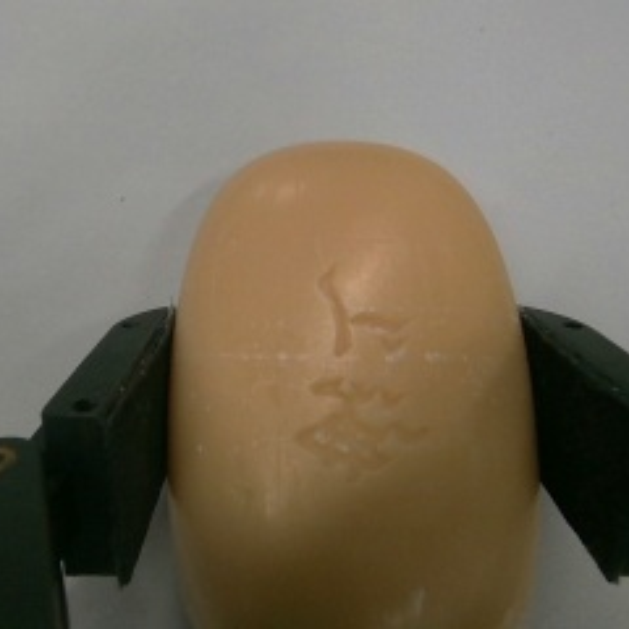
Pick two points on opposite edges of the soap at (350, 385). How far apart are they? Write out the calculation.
Actual span ≈ 5.1 cm
Edge pixels: (171, 385), (528, 385)
Apparent span = 528 − 171 = 357 px
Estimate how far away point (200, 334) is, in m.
0.081
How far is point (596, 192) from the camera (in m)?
0.119
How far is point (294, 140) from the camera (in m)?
0.123
